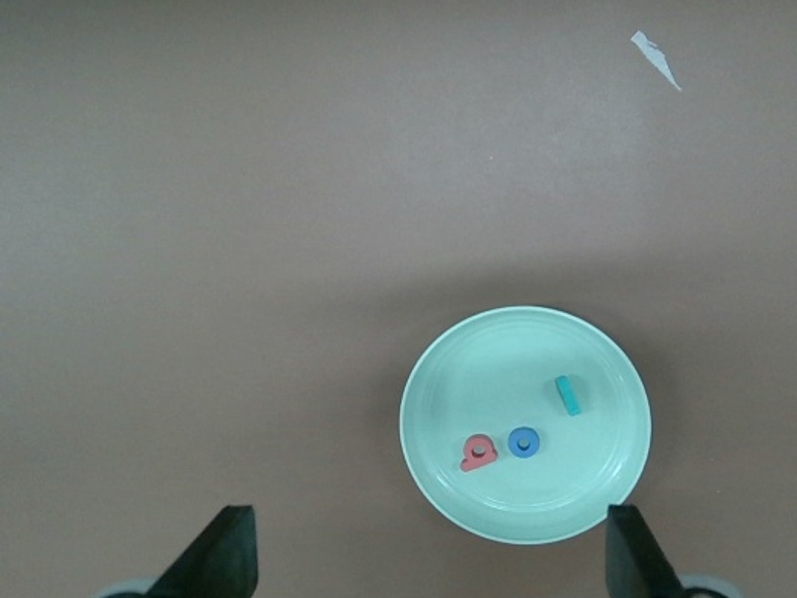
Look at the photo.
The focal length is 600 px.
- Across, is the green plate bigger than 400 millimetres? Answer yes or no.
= No
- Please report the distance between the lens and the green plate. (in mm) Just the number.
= 486
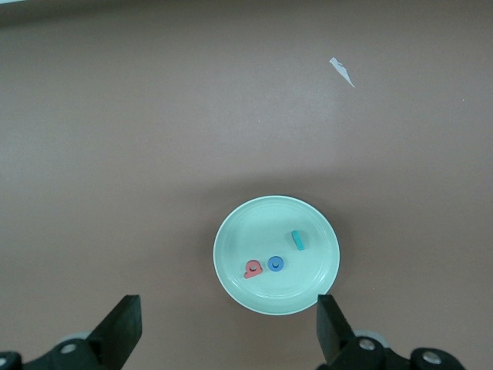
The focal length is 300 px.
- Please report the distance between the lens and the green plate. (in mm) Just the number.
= 487
